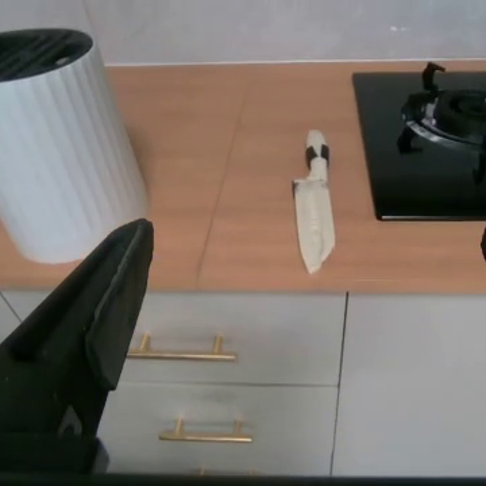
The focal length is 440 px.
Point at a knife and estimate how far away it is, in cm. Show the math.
Pixel: (315, 220)
Edge pixels: (295, 203), (331, 200)
Apparent size = √((331 − 295)² + (203 − 200)²) = 36 px
Actual size ≈ 4.3 cm
Distance = focal length × actual size / apparent size = 440 × 4.3 / 36 = 52.6 cm
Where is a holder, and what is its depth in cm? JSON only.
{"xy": [35, 142], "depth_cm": 38.2}
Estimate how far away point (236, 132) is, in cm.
66.7
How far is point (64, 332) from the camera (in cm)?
8.8
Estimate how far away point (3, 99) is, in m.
0.351
